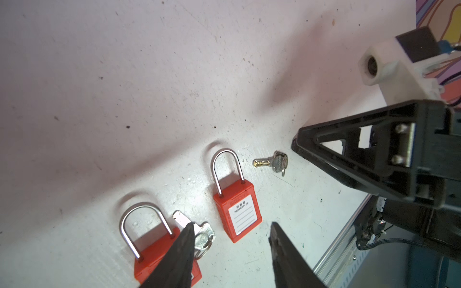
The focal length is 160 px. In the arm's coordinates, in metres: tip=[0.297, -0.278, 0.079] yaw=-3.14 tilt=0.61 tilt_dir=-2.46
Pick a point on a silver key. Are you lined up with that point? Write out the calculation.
Silver key: at (204, 232)
Where the gripper would land, going straight down: (195, 191)
Offset right in the image ≈ 0.008 m
Offset up in the image ≈ -0.041 m
Image right, in the arm's axes = (cos(yaw), sin(yaw)) = (cos(-3.14), sin(-3.14)) = (-1.000, -0.002)
Image up, in the arm's axes = (-sin(yaw), cos(yaw)) = (0.002, -1.000)
Move = offset right × image right + offset up × image up = 0.008 × (-1.000, -0.002) + (-0.041) × (0.002, -1.000) = (-0.008, 0.041) m
New position = tip + move = (0.297, -0.278) + (-0.008, 0.041) = (0.289, -0.237) m
Distance to move = √((-0.008)² + 0.041²) = 0.042 m
Lined up (within 0.02 m)? 0.042 ≥ 0.02, so no
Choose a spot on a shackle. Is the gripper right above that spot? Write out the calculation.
Shackle: at (223, 150)
Where the gripper would land, going straight down: (195, 191)
Offset right in the image ≈ 0.024 m
Offset up in the image ≈ 0.037 m
Image right, in the arm's axes = (cos(yaw), sin(yaw)) = (cos(-3.14), sin(-3.14)) = (-1.000, -0.002)
Image up, in the arm's axes = (-sin(yaw), cos(yaw)) = (0.002, -1.000)
Move = offset right × image right + offset up × image up = 0.024 × (-1.000, -0.002) + 0.037 × (0.002, -1.000) = (-0.024, -0.037) m
New position = tip + move = (0.297, -0.278) + (-0.024, -0.037) = (0.273, -0.315) m
Distance to move = √((-0.024)² + (-0.037)²) = 0.044 m
Lined up (within 0.02 m)? 0.044 ≥ 0.02, so no
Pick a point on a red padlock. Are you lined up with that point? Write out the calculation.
Red padlock: at (236, 201)
Where the gripper would land, going straight down: (195, 191)
Offset right in the image ≈ 0.034 m
Offset up in the image ≈ -0.009 m
Image right, in the arm's axes = (cos(yaw), sin(yaw)) = (cos(-3.14), sin(-3.14)) = (-1.000, -0.002)
Image up, in the arm's axes = (-sin(yaw), cos(yaw)) = (0.002, -1.000)
Move = offset right × image right + offset up × image up = 0.034 × (-1.000, -0.002) + (-0.009) × (0.002, -1.000) = (-0.034, 0.009) m
New position = tip + move = (0.297, -0.278) + (-0.034, 0.009) = (0.263, -0.269) m
Distance to move = √((-0.034)² + 0.009²) = 0.035 m
Lined up (within 0.02 m)? 0.035 ≥ 0.02, so no
